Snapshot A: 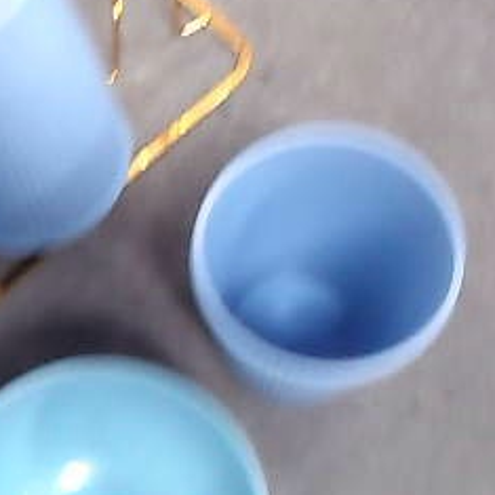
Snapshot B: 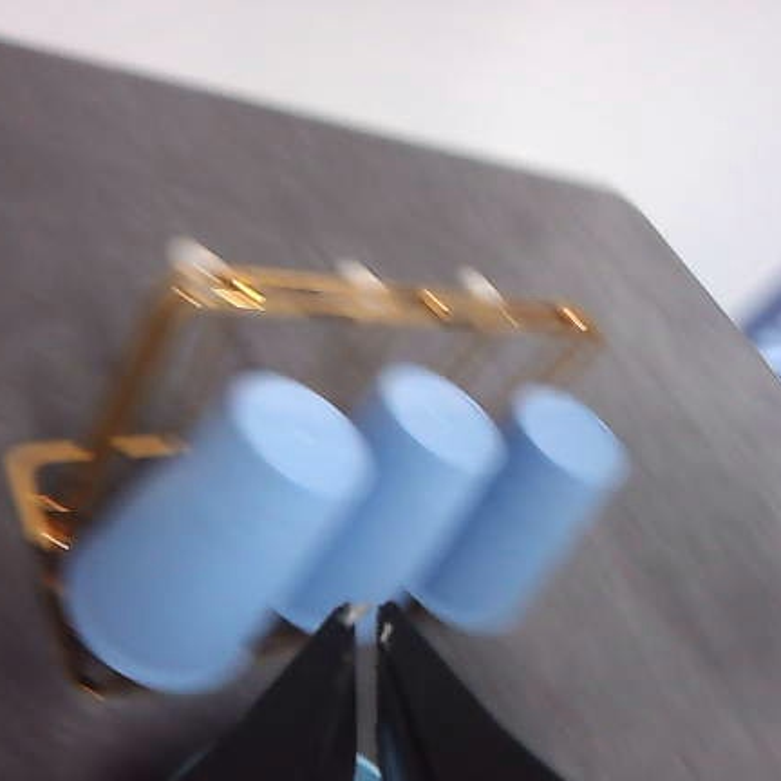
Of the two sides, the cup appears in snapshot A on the right.
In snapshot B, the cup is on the left.
